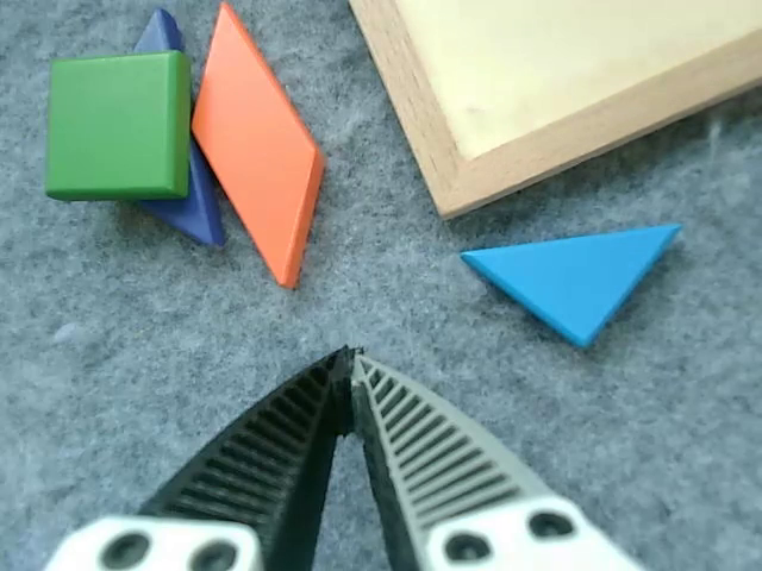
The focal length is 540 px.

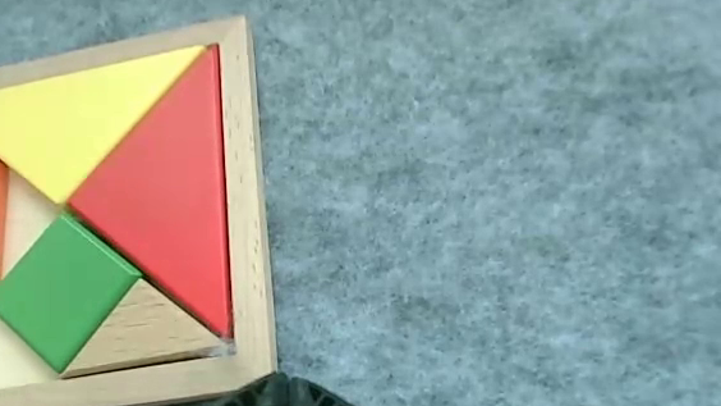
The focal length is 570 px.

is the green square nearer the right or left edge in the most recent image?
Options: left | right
left
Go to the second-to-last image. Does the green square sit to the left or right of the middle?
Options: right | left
left
